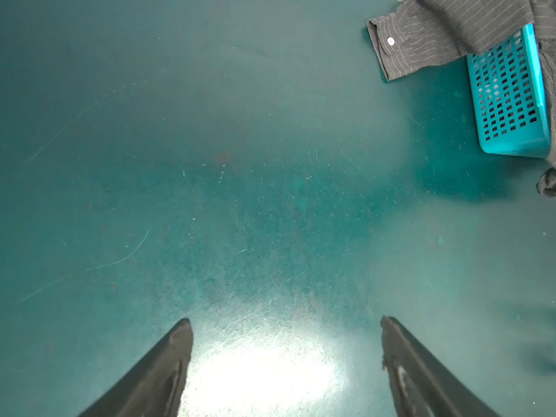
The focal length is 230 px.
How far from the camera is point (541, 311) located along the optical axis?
1.320ft

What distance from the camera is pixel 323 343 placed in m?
0.27

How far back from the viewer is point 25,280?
20.1 centimetres

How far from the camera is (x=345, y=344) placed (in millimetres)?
280

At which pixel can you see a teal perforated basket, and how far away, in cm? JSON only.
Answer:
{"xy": [505, 94], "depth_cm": 34.5}

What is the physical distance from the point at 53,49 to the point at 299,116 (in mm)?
249

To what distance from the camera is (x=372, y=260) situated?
304 millimetres

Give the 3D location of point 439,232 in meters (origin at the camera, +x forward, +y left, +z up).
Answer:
(0.346, -0.246, -0.034)

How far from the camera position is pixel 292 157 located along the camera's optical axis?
0.28 m

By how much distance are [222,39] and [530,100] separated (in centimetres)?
42.4

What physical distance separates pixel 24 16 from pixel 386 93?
16.34 inches

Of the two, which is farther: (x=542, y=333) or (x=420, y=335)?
(x=542, y=333)

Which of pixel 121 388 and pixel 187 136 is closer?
pixel 121 388

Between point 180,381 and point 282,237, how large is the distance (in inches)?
7.19

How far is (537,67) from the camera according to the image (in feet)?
1.00

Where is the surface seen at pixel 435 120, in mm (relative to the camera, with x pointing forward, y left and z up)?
(369, -259, 136)

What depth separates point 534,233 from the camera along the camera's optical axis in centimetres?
42.0
